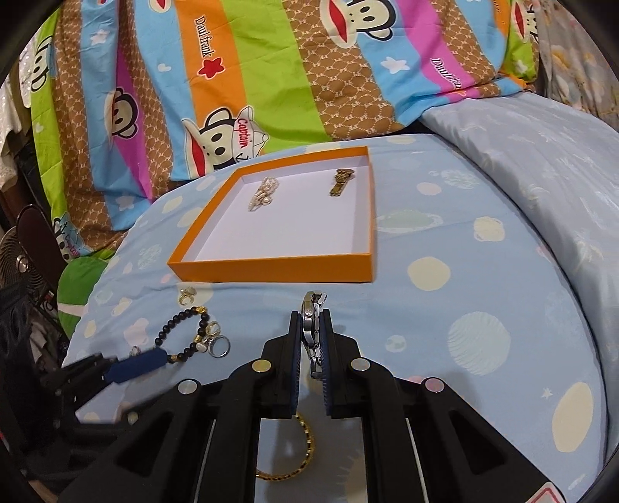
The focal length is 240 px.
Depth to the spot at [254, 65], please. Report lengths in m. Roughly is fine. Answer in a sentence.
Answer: In this image, the depth of the spot at [254, 65] is roughly 0.42 meters.
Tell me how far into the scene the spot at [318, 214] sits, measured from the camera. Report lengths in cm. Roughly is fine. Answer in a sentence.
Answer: The camera is separated from the spot at [318, 214] by 26 centimeters.
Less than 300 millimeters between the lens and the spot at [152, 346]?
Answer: yes
